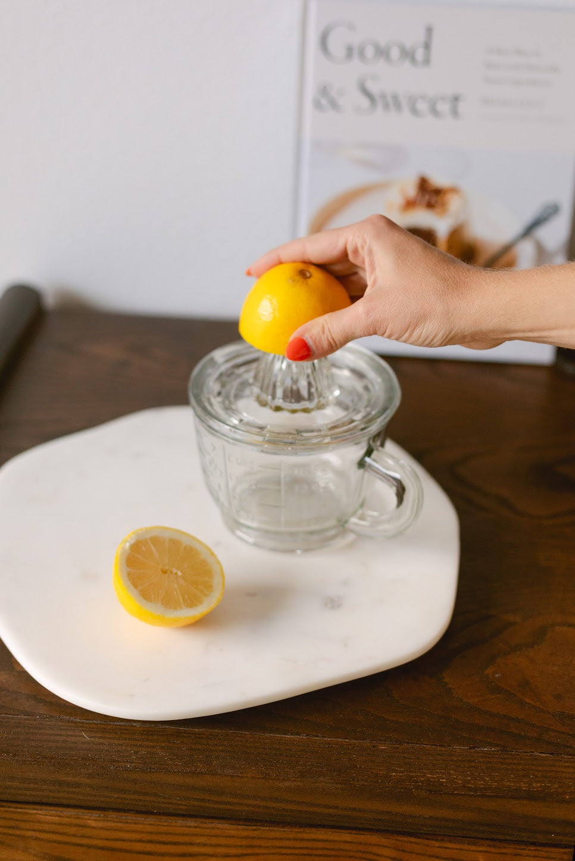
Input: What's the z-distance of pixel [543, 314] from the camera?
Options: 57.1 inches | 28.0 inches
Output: 28.0 inches
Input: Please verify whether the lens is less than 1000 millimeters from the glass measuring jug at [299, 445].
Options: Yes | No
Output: Yes
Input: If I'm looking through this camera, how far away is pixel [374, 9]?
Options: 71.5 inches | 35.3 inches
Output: 35.3 inches
